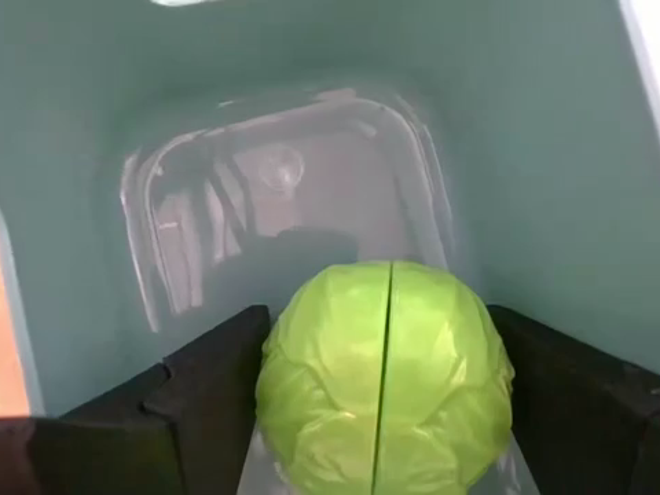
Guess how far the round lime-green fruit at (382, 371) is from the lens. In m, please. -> It's 0.080 meters away.
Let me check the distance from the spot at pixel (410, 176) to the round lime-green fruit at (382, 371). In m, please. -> Somewhere around 0.055 meters.
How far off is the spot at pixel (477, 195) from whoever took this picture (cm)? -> Depth: 10.7 centimeters.
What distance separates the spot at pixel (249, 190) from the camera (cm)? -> Maybe 11.2 centimeters.
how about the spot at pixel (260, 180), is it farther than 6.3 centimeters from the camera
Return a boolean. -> true
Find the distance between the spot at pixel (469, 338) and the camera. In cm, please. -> Roughly 8.3 centimeters from the viewpoint.
